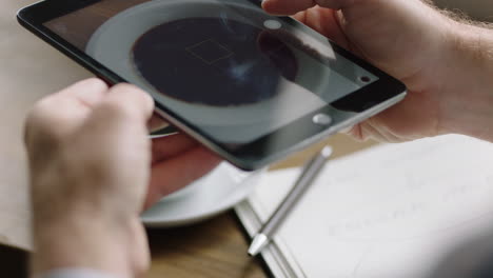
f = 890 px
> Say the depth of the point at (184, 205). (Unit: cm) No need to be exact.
74
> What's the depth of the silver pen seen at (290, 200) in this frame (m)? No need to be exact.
0.77
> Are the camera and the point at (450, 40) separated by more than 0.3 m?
yes
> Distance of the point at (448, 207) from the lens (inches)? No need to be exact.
31
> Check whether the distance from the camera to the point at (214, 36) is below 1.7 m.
yes
